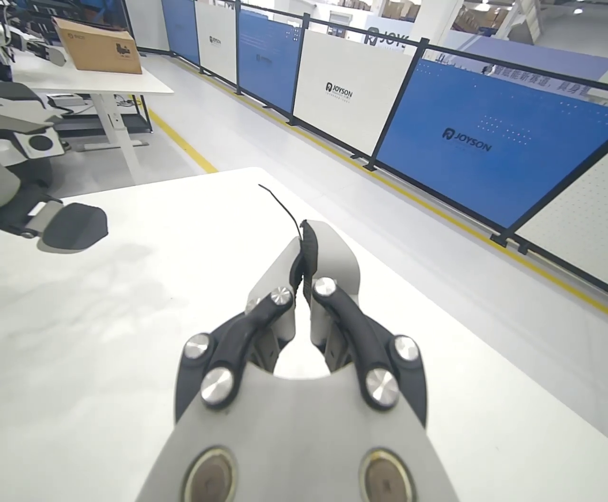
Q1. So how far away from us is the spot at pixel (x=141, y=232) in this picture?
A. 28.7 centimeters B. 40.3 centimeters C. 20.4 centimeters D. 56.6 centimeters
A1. B

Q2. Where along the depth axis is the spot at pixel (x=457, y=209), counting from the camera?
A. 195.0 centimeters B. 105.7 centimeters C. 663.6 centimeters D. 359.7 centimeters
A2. A

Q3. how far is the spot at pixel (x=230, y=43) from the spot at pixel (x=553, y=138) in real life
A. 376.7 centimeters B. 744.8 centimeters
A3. A

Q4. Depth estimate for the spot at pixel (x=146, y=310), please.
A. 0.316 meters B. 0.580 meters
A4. A

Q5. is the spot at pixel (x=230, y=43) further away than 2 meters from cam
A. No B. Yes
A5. B

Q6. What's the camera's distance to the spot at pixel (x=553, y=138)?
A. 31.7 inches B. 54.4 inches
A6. B

